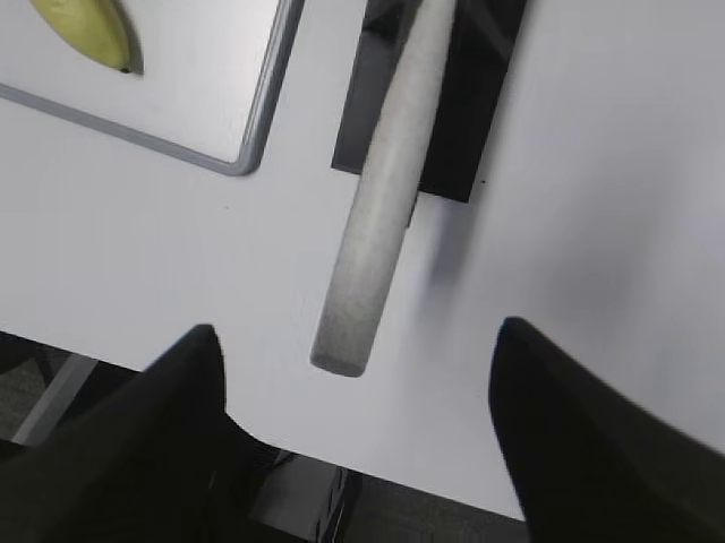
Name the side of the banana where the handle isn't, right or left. Left
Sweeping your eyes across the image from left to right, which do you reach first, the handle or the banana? The banana
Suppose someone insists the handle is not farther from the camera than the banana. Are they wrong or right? Right
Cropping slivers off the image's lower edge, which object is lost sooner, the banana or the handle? The handle
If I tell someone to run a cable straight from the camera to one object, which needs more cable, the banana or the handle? The banana
